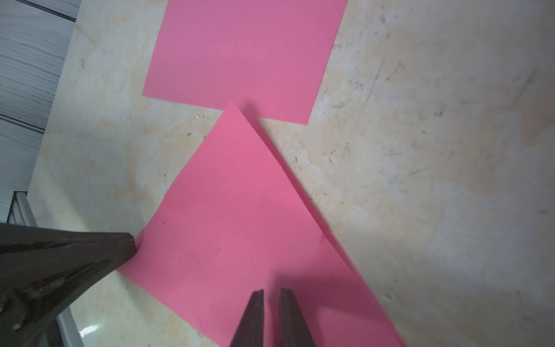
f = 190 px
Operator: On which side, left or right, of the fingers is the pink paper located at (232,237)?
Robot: Left
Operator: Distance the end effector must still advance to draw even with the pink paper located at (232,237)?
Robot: 2.5 cm
